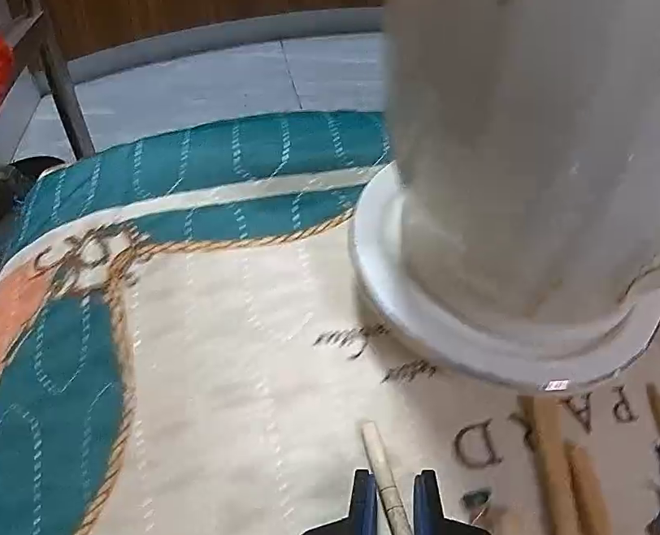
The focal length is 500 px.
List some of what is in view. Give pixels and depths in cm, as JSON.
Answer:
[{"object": "white ceramic two-cup holder", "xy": [556, 79], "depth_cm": 6.5}, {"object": "printed cloth", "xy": [232, 405], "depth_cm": 13.4}]

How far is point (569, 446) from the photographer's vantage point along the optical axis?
0.407ft

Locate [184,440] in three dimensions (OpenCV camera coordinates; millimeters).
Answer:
(-41, 46, 128)

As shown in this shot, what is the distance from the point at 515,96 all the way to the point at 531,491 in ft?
0.332

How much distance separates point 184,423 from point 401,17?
0.113 metres

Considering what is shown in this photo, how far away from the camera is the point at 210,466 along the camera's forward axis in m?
0.123

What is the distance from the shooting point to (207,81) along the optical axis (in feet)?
4.231

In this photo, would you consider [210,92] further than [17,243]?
Yes

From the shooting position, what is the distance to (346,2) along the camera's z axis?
4.526 ft

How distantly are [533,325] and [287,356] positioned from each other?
70 mm

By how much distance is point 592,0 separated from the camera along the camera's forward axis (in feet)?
0.180

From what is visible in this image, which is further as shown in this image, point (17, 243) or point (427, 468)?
point (17, 243)

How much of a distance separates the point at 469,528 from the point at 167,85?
1.421m

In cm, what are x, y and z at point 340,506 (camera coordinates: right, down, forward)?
(0.2, 6.0, 11.6)

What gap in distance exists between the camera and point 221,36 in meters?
1.378

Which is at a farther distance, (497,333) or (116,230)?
(116,230)

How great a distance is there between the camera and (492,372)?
118mm

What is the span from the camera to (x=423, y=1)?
0.077 m
